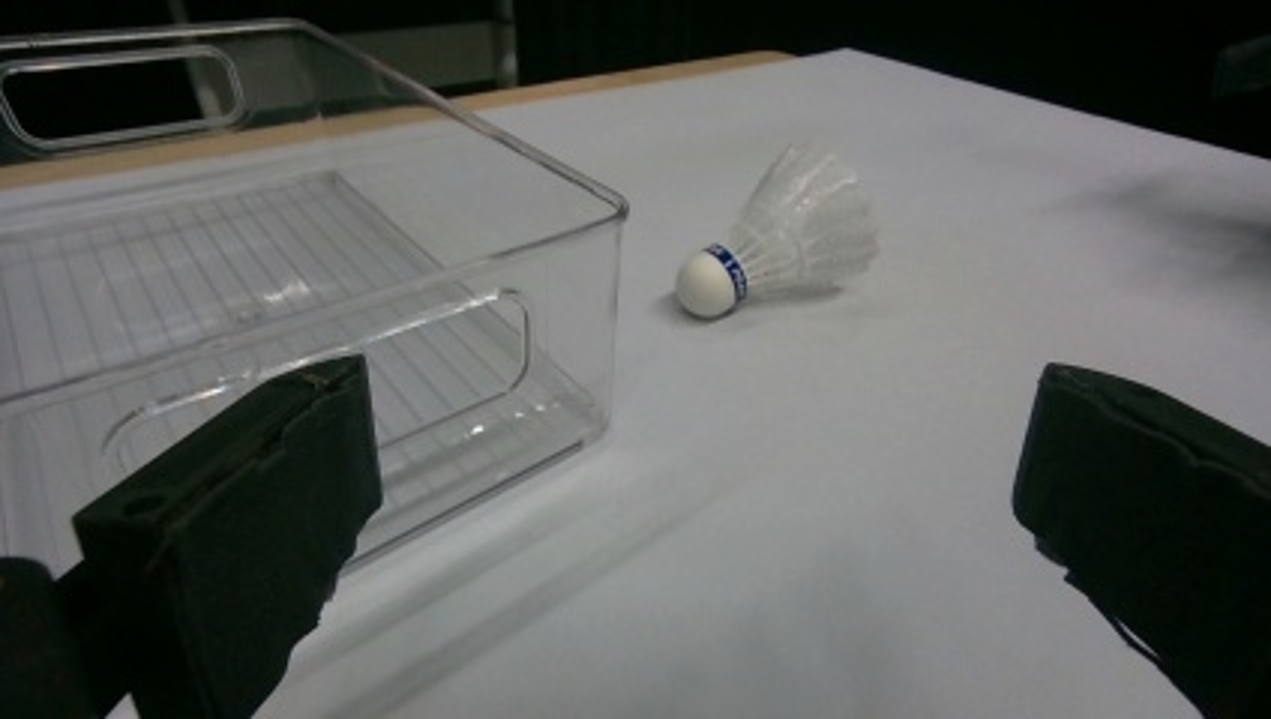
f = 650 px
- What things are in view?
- A clear bin with handle cutouts, a white shuttlecock with a blue band, a white-covered table and two dark gripper fingers are in view.
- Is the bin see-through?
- Yes, the bin is see-through.
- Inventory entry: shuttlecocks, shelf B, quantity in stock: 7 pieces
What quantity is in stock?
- 7 pieces
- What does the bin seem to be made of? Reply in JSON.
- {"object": "bin", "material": "plastic"}
- Give the depth of the shuttlecock @ <786, 229> relative to the camera.
- The camera is 26.1 cm from the shuttlecock @ <786, 229>.
- Jaw opening for the shuttlecock @ <786, 229>?
- It measures about 6.7 cm.
